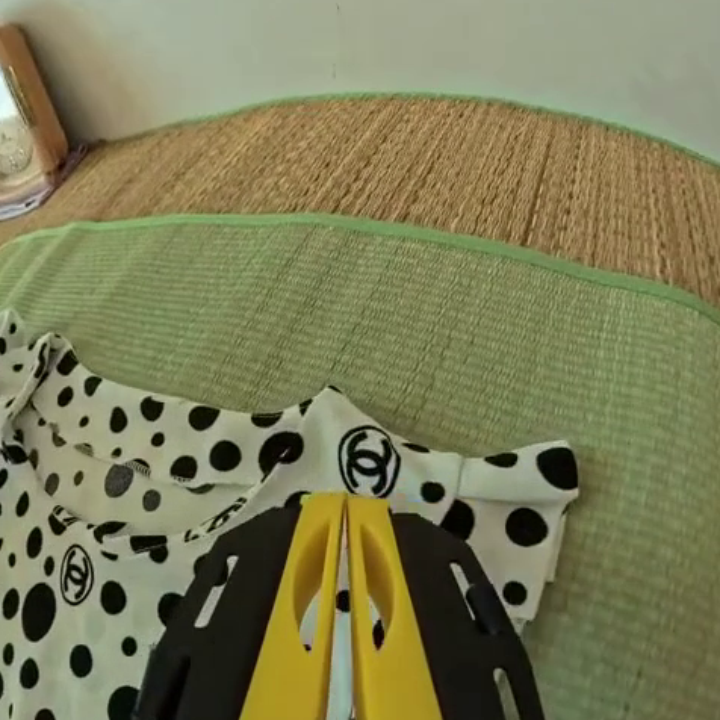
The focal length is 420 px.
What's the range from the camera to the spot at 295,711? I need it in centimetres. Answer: 4.9 cm
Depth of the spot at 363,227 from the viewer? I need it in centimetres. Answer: 29.5 cm
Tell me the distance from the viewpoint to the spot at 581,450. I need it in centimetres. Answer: 17.5 cm
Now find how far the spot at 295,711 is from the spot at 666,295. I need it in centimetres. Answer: 27.6 cm
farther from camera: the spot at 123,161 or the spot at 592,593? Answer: the spot at 123,161
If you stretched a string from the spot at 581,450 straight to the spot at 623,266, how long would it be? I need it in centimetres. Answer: 13.9 cm
